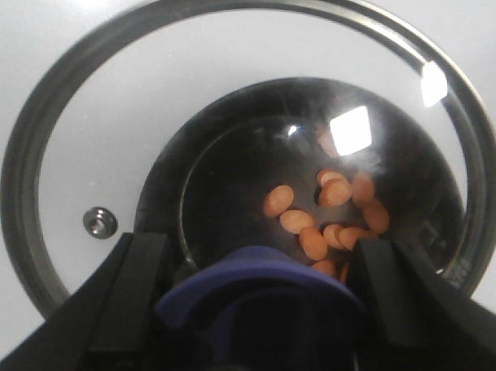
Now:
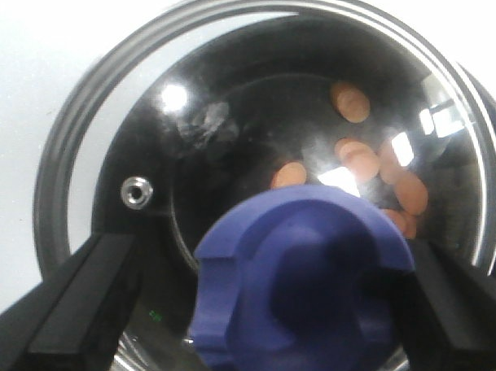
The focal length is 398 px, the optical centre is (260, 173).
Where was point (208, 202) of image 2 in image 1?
[209, 213]
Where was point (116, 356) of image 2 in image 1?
hidden
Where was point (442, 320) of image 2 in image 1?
on the gripper
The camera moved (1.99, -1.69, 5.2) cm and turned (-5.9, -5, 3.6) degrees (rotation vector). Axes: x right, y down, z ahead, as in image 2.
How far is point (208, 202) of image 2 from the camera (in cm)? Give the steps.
Same point in image 1: (209, 213)
Lens distortion: small
Corrected for the turn = (209, 213) rotated by (5.9, 5, -3.6) degrees = (245, 174)
Parallax in x = 245 − 208 = 37 px
Pixels from centre = 245 − 260 = -15 px
Depth = (focal length × move right − pixels from centre × move ahead) / parallax = (398 × 1.99 − (-15) × 5.2) / 37 = (792.02 − (-78)) / 37 = 870.02 / 37 = 23.5 cm
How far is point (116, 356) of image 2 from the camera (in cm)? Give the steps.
Same point in image 1: hidden, so can't triangulate
Depth by eye ≈ 16.2 cm
